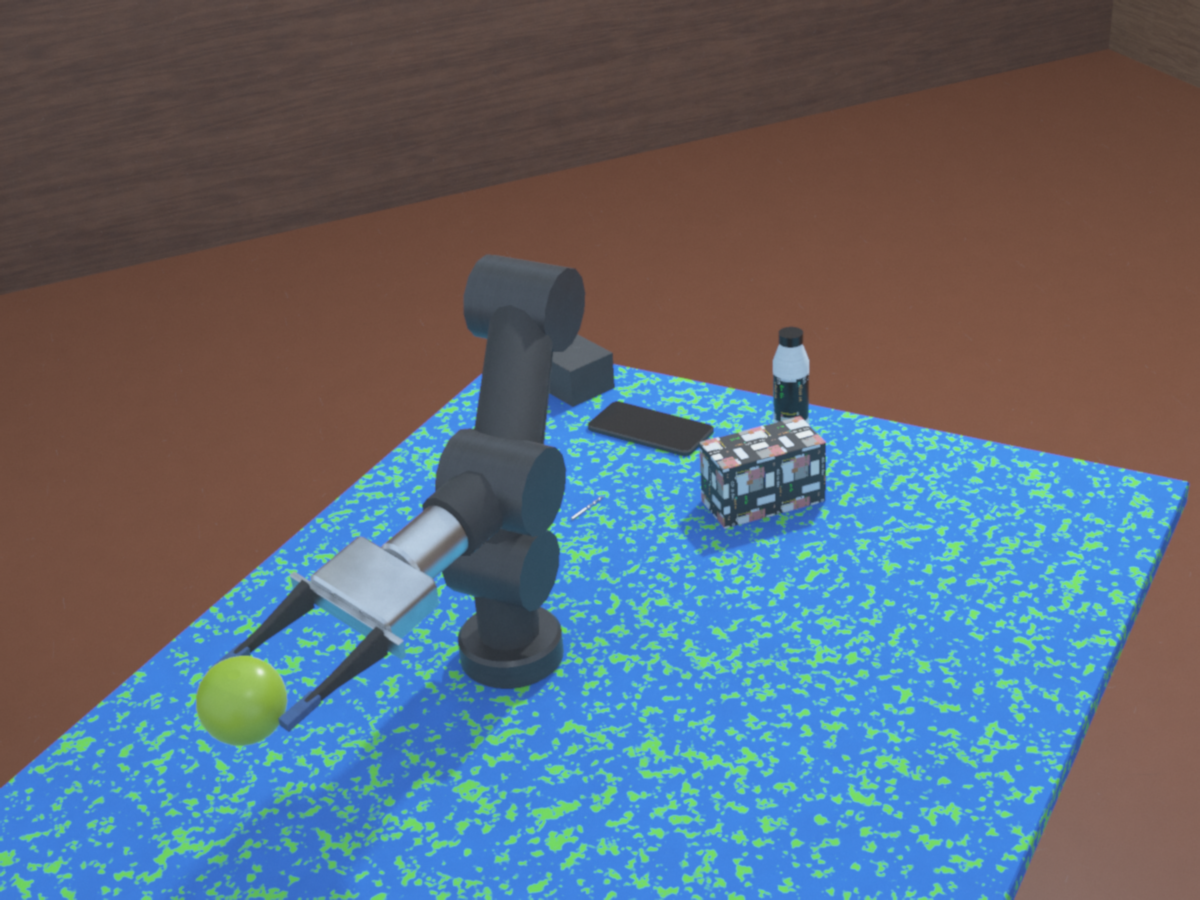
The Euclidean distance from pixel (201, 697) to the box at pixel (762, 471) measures 79 centimetres.
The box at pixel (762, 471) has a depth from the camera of 191 centimetres.
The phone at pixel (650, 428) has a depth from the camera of 211 centimetres.
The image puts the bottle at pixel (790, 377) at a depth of 205 centimetres.
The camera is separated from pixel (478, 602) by 169 centimetres.
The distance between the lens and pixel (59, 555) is 316 centimetres.
